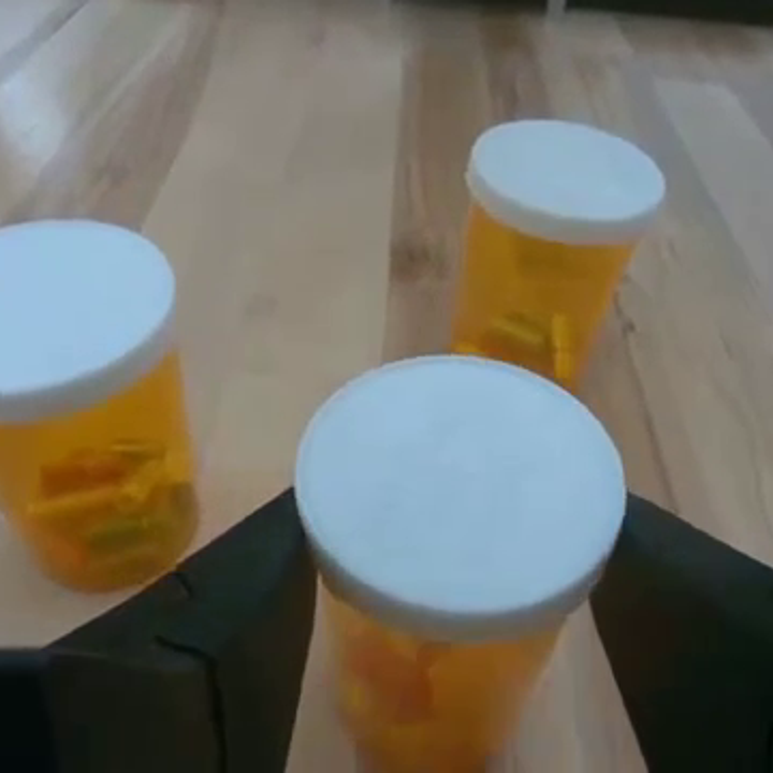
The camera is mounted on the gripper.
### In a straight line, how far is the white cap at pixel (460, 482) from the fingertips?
about 1.6 cm

